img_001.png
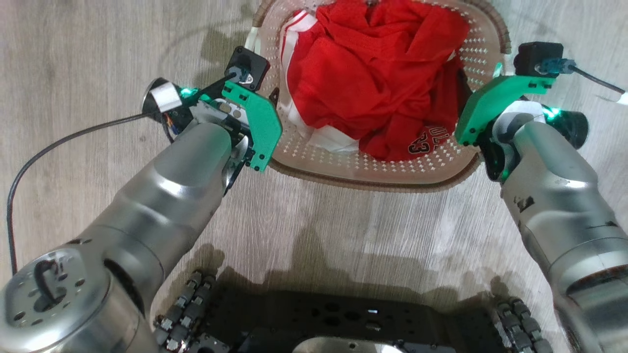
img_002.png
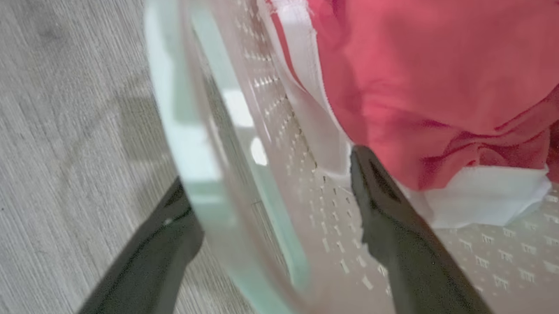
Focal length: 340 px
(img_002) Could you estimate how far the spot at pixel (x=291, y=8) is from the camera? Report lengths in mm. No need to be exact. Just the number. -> 158
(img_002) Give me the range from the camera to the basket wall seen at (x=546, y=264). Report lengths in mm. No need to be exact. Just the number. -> 146
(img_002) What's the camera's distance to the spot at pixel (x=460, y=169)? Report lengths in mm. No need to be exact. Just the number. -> 180
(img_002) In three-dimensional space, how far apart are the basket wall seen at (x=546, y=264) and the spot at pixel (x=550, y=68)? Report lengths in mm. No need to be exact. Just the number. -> 96
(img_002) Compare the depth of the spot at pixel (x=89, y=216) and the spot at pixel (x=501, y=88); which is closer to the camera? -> spot at pixel (x=501, y=88)
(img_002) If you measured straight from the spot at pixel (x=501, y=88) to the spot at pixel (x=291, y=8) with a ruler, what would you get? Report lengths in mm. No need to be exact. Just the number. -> 114
